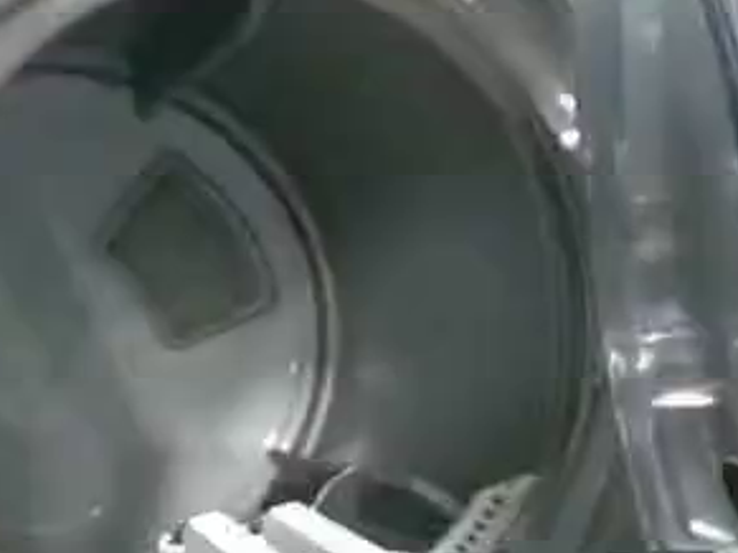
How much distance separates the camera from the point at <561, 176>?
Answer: ~0.556 meters
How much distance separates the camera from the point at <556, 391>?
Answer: ~0.565 meters
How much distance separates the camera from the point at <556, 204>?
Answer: ~0.560 meters
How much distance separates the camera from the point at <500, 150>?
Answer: ~0.560 meters
